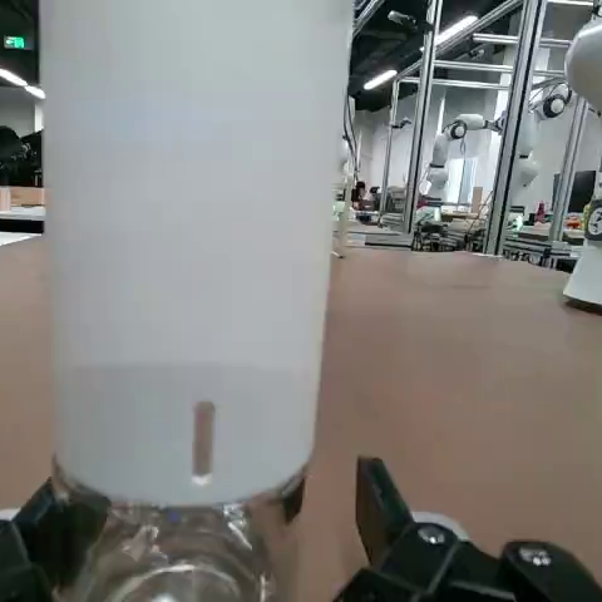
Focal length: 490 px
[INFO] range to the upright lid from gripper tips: 9.4 cm
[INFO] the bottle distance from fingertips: 5.3 cm
